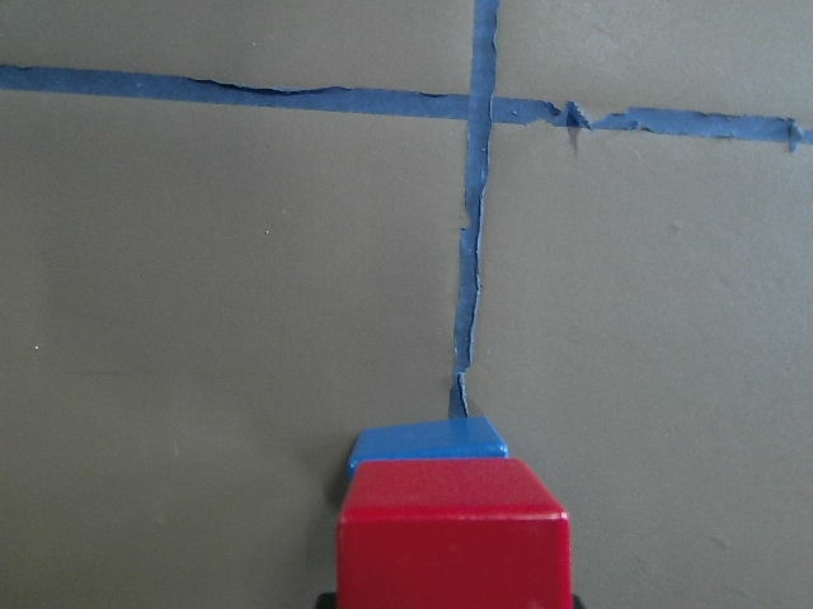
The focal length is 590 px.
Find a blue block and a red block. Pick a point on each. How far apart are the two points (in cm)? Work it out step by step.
Blue block: at (374, 444), depth ~ 21.0 cm
Red block: at (441, 533), depth ~ 13.2 cm
Offset in the image plane ~ 1.9 cm
Depth offset = 21.0 - 13.2 = 7.8 cm
Straight-line distance = sqrt(offset in the image plane**2 + depth offset**2) = sqrt(1.9**2 + 7.8**2) = 8.0 cm
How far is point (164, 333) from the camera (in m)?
0.230
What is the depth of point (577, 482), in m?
0.232
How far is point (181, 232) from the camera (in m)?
0.230
